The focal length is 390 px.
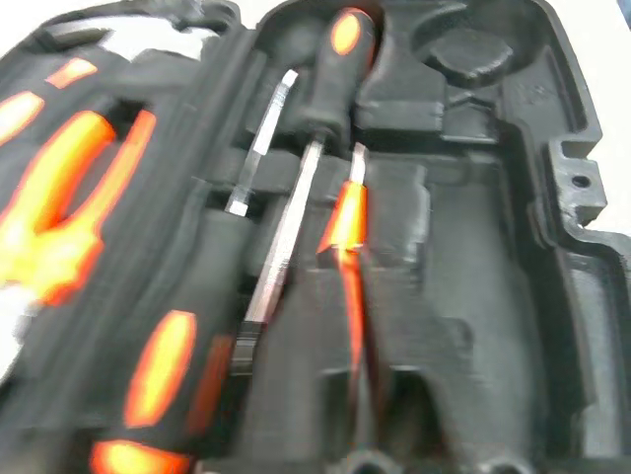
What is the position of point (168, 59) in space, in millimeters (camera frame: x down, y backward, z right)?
(-89, -189, -74)

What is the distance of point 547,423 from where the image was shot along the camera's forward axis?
0.10m

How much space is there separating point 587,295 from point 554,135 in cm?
6.0

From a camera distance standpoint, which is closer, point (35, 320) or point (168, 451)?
point (168, 451)

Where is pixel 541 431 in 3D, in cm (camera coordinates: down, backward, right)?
(5.2, -10.4, 6.1)

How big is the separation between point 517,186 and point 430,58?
0.08 meters

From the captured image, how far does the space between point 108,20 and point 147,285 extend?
180 millimetres

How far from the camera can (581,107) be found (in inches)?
5.20

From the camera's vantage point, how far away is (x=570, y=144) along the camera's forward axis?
126 millimetres

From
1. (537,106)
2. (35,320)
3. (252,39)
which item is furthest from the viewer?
(252,39)

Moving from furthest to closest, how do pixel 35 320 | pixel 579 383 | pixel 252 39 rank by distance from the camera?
pixel 252 39 → pixel 35 320 → pixel 579 383

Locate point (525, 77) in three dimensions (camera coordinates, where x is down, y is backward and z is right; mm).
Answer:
(-65, -154, 84)

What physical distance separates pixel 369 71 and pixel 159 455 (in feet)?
0.53

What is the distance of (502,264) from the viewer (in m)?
0.13

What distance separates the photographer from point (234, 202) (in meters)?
0.14

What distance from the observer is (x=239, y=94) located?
16.8 centimetres

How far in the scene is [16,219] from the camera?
5.51 inches

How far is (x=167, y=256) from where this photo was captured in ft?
0.41

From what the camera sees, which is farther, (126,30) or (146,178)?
(126,30)

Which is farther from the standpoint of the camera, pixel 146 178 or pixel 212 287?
pixel 146 178

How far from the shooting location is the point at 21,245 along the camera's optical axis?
0.13 meters

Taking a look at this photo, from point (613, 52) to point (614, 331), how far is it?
154mm

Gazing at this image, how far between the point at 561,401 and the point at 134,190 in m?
0.15
